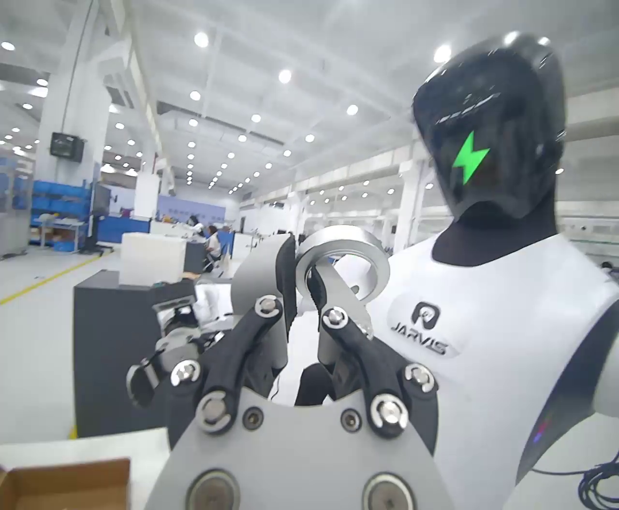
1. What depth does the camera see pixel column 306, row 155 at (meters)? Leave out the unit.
7.57
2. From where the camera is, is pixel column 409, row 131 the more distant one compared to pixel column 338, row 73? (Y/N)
Y
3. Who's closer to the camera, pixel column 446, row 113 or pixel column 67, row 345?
pixel column 446, row 113
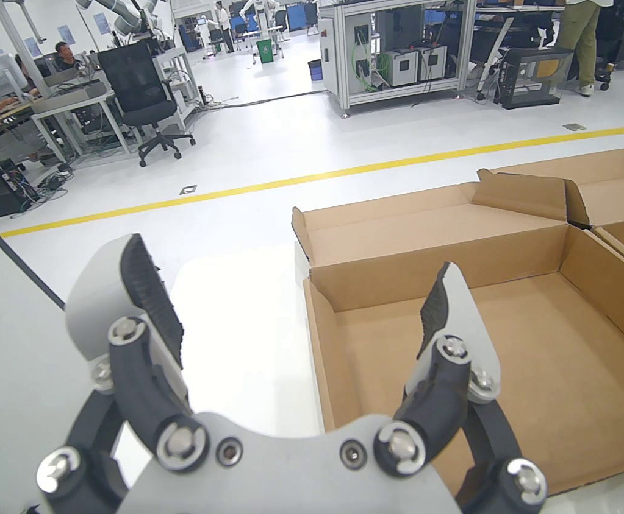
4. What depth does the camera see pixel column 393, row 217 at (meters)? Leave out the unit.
0.51
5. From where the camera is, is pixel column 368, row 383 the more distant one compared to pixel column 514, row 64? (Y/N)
N
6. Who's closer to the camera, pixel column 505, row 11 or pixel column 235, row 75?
pixel column 505, row 11
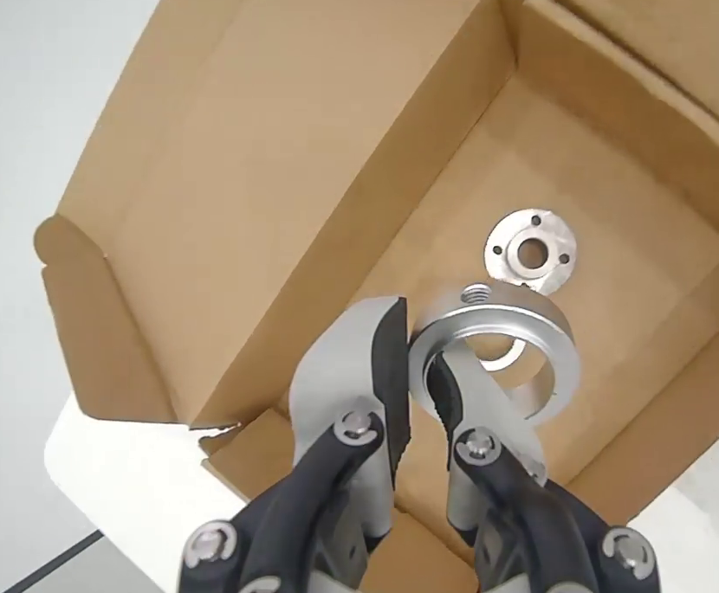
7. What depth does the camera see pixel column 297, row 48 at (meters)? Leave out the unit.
0.26
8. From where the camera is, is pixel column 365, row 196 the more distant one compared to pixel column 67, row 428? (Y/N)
N
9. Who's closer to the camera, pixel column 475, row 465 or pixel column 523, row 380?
pixel column 475, row 465
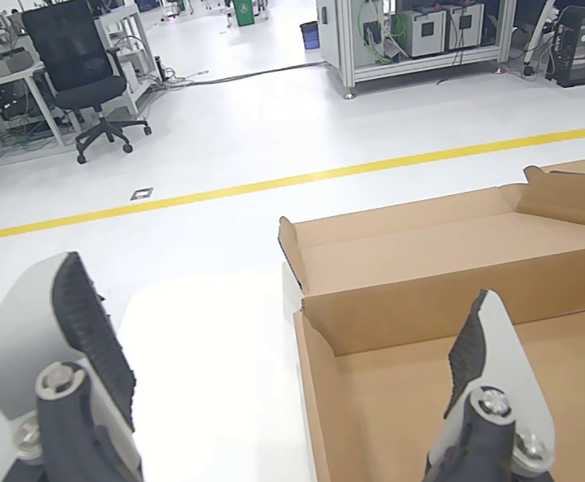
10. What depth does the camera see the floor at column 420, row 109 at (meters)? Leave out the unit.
2.74
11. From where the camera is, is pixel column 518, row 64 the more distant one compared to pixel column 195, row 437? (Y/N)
Y
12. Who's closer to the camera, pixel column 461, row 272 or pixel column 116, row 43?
pixel column 461, row 272
